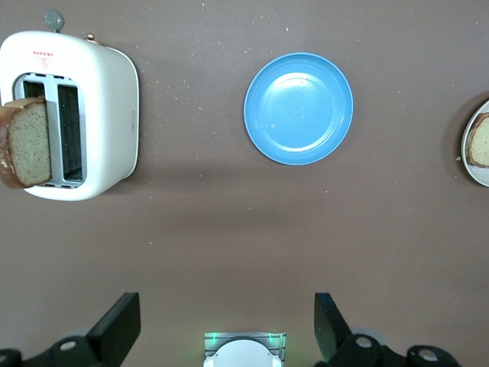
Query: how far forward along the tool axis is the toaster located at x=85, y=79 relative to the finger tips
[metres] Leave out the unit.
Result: 0.225
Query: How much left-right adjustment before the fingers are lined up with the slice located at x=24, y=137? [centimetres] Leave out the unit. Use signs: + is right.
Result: -25.4
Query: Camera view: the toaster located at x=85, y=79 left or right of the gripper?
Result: left
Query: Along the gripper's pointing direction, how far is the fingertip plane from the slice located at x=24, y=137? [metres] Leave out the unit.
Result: 0.193
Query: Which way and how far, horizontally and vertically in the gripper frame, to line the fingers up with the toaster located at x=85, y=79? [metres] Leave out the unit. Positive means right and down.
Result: (-0.195, -0.179)
